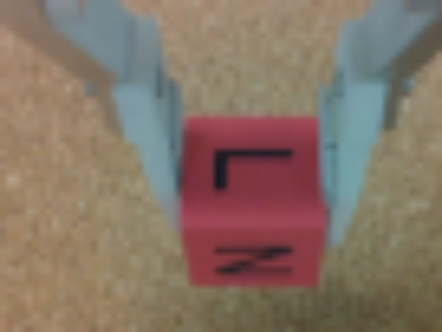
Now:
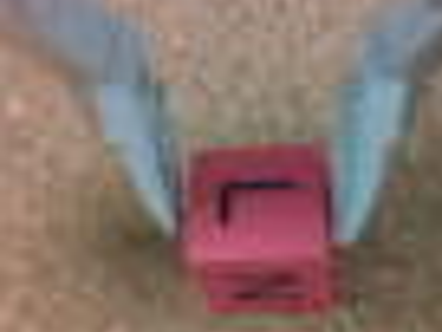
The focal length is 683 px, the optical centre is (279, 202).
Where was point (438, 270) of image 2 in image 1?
[324, 327]
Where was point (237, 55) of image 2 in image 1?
hidden
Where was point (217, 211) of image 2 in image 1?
moved
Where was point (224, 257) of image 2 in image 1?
moved
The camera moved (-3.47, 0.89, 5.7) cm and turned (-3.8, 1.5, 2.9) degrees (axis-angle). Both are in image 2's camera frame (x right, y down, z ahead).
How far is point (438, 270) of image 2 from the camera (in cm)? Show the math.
In image 1: (324, 327)
Lens distortion: small
Corrected for the turn = (324, 327) rotated by (3.8, -1.5, -2.9) degrees = (311, 279)
Parallax in x = 311 - 438 = -127 px
Pixels from centre = 311 - 279 = 32 px
Depth = (focal length * move right - pixels from centre * move ahead) / parallax = (683 * (-3.47) - 32 * 5.7) / (-127) = (-2370.01 - 182.4) / (-127) = -2552.41 / (-127) = 20.1 cm
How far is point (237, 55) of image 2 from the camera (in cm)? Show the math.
In image 1: hidden, so can't triangulate
Estimated depth ~ 25.1 cm
